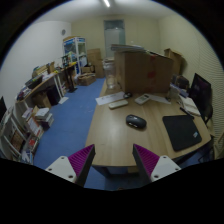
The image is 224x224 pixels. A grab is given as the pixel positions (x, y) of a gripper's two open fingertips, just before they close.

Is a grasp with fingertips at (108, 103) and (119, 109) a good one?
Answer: Yes

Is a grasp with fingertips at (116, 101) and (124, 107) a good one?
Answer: Yes

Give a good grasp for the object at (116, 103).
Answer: [[118, 100], [123, 108]]

